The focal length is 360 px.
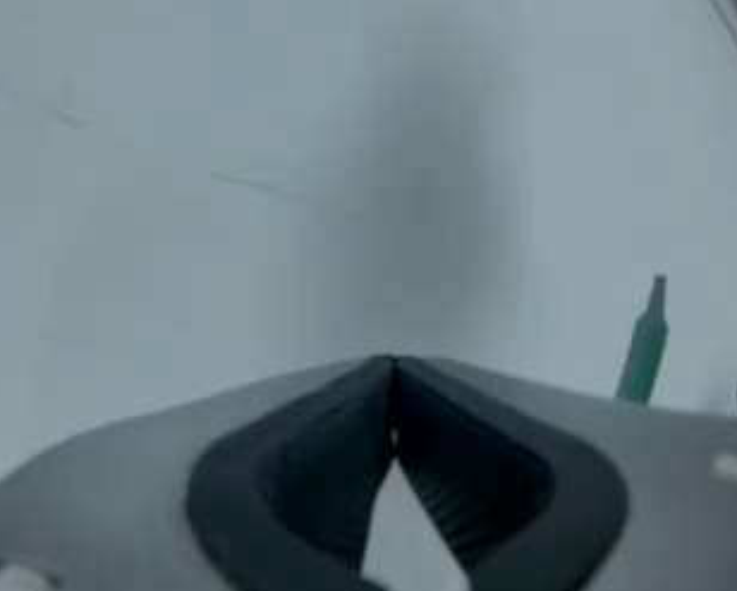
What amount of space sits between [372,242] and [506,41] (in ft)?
1.03

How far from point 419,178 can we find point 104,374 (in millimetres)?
346

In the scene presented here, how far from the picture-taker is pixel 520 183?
1.351 ft

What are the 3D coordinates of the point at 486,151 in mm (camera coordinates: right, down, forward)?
(139, -161, 381)

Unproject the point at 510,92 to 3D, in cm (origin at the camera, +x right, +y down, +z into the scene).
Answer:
(18.1, -24.4, 37.9)

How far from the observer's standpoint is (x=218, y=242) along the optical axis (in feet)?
0.95

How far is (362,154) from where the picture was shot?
1.054 feet

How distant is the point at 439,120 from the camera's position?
34.7cm

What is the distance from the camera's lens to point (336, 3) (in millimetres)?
272

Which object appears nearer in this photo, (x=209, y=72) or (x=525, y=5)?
(x=209, y=72)

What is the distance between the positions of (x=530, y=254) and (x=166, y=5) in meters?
0.48

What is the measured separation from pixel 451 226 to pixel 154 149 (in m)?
0.30

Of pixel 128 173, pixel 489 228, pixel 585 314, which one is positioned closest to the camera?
pixel 128 173

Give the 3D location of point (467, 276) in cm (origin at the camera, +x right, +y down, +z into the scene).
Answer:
(11.2, -1.9, 40.6)

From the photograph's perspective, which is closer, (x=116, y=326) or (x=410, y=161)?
(x=116, y=326)

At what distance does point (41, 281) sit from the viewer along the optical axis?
0.783 feet

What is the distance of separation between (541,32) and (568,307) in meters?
0.40

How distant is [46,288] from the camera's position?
0.24 meters

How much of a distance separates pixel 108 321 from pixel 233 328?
10.4 cm

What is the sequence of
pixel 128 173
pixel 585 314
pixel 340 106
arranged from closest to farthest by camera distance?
pixel 128 173
pixel 340 106
pixel 585 314

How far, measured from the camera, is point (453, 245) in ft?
1.27

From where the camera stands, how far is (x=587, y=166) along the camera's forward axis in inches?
18.26

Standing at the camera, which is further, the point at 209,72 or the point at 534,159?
the point at 534,159
